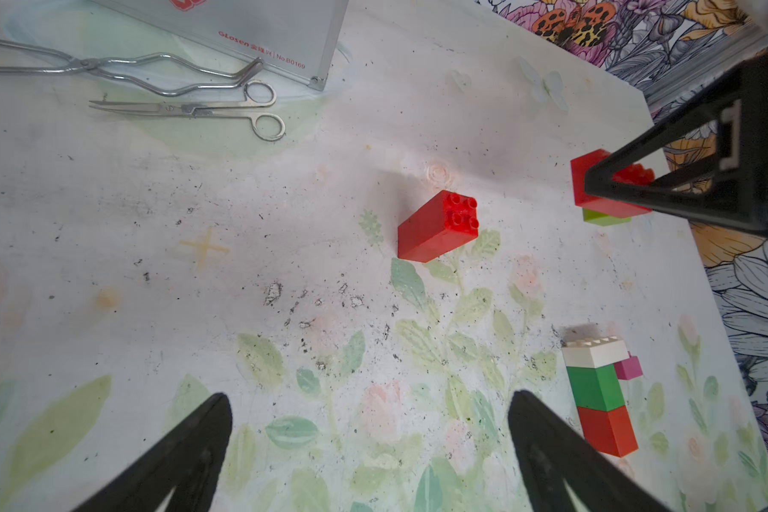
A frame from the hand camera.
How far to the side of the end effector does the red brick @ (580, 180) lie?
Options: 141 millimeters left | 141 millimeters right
141 millimeters right
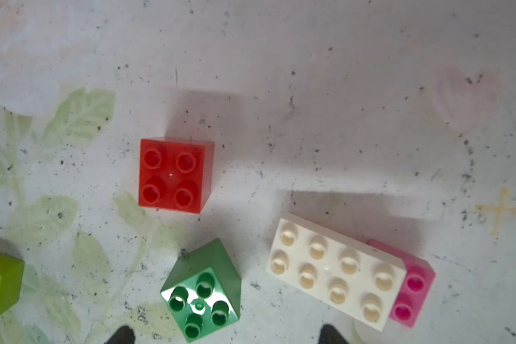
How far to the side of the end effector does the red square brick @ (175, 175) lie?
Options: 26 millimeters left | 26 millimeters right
26 millimeters left
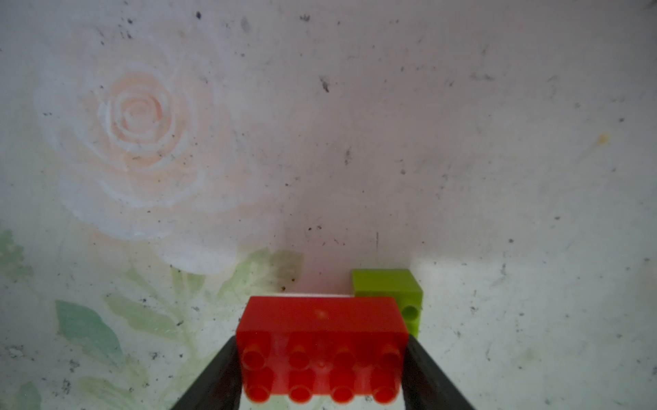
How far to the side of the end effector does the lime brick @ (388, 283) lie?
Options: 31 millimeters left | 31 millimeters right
31 millimeters right
